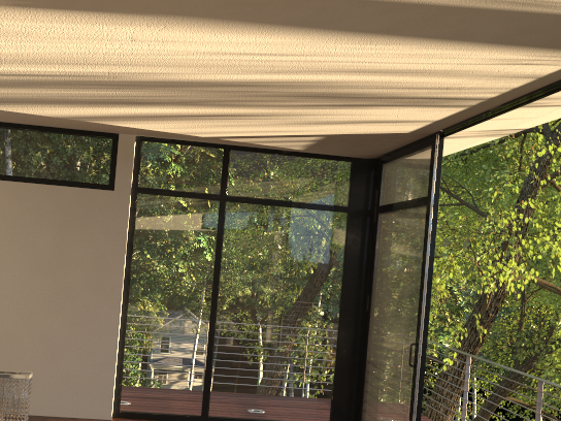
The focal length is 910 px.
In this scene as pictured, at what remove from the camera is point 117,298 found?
7884 millimetres

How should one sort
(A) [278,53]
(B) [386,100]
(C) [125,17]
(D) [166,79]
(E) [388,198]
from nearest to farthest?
(C) [125,17] < (A) [278,53] < (D) [166,79] < (B) [386,100] < (E) [388,198]

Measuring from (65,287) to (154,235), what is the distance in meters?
0.88

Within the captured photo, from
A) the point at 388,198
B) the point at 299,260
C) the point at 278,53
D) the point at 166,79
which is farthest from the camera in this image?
the point at 299,260

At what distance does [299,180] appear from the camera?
8.24 metres

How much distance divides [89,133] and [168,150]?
70 centimetres

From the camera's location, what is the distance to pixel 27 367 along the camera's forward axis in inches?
306

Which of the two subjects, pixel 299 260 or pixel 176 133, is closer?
pixel 176 133

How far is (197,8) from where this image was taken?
263cm

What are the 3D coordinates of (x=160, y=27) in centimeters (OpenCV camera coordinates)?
(-37, -56, 282)

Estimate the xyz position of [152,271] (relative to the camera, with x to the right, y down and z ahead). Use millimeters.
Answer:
(-1133, 543, 8035)

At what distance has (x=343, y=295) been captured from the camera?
27.0 feet

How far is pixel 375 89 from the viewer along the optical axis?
4.32m

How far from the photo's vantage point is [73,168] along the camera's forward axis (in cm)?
796

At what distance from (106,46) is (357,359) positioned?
18.6 ft

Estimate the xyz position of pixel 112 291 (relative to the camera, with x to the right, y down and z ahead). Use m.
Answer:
(-1.45, 0.70, 7.88)

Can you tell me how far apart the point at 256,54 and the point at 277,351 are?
5.16 metres

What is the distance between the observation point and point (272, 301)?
8.15m

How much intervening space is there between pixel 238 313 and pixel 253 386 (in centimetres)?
67

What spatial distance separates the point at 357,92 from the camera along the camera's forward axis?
4.38 meters

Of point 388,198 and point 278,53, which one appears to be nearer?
point 278,53

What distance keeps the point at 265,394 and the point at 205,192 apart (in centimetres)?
189

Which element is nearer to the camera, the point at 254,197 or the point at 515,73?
the point at 515,73
